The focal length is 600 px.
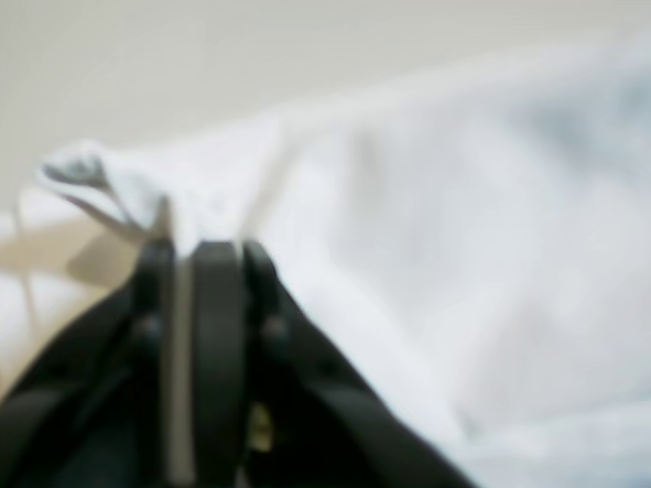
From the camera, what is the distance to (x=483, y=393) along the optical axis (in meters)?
0.149

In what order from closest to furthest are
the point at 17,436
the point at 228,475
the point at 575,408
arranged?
the point at 17,436
the point at 228,475
the point at 575,408

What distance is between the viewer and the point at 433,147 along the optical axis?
6.26 inches

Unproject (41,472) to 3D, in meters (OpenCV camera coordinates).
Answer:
(-0.033, 0.026, 0.062)

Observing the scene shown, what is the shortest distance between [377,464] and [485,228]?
9.6 cm

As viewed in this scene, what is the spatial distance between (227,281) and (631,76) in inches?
4.20

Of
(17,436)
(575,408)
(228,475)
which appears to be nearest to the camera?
(17,436)

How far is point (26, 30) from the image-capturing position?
184 millimetres

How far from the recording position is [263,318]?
9.9cm

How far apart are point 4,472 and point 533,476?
0.393ft

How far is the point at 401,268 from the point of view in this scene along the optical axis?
0.154 meters

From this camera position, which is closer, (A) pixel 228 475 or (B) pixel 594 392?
(A) pixel 228 475

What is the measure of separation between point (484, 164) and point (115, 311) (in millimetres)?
99

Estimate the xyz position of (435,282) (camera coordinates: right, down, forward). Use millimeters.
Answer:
(26, 10, 154)

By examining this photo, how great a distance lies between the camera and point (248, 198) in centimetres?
15.7

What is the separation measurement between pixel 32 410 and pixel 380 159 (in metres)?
0.112

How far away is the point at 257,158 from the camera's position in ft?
0.534

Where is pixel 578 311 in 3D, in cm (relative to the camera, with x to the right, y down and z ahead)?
(5.6, 1.6, 14.8)

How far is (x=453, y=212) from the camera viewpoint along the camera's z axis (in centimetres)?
15.6

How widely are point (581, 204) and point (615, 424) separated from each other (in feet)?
0.166

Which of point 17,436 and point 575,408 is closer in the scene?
point 17,436

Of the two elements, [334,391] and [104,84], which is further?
[104,84]

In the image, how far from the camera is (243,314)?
4.03 inches
